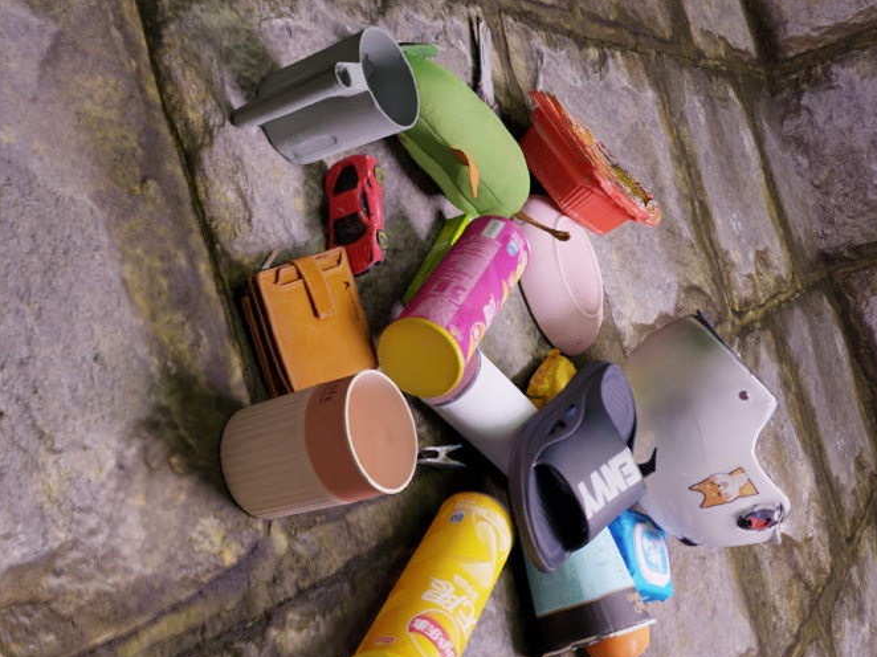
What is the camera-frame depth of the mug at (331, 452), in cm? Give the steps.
Opposite edges: (224, 481), (414, 421)
Actual span across the line of sight ≈ 13.5 cm
Span in the image = √((414 - 224)² + (481 - 421)²) = 199 px
Focal length ≈ 1220 px
Distance = focal length · actual span / span in the image = 1220 · 13.5 / 199 = 82.8 cm
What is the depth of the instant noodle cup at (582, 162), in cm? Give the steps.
Opposite edges: (529, 93), (656, 226)
Actual span across the line of sight ≈ 21.3 cm
Span in the image = √((656 - 529)² + (226 - 93)²) = 184 px
Distance = focal length · actual span / span in the image = 1220 · 21.3 / 184 = 141.2 cm
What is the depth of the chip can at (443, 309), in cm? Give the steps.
Opposite edges: (523, 232), (400, 389)
Actual span across the line of sight ≈ 17.0 cm
Span in the image = √((523 - 400)² + (389 - 232)²) = 199 px
Distance = focal length · actual span / span in the image = 1220 · 17.0 / 199 = 104.2 cm
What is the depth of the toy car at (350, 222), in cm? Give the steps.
Opposite edges: (351, 154), (357, 275)
Actual span across the line of sight ≈ 9.9 cm
Span in the image = √((357 - 351)² + (275 - 154)²) = 121 px
Distance = focal length · actual span / span in the image = 1220 · 9.9 / 121 = 99.8 cm
